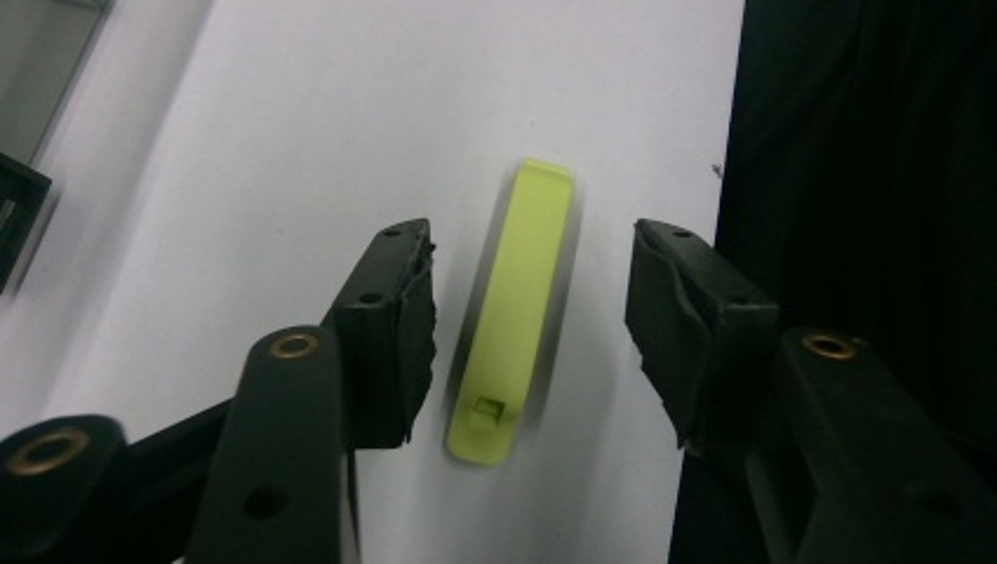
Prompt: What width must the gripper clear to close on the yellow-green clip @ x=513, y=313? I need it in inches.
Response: Approximately 0.5in.

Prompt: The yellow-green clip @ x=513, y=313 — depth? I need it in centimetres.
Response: The camera is 10.6cm from the yellow-green clip @ x=513, y=313.

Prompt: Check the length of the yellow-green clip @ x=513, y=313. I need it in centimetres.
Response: Around 6.7cm long.

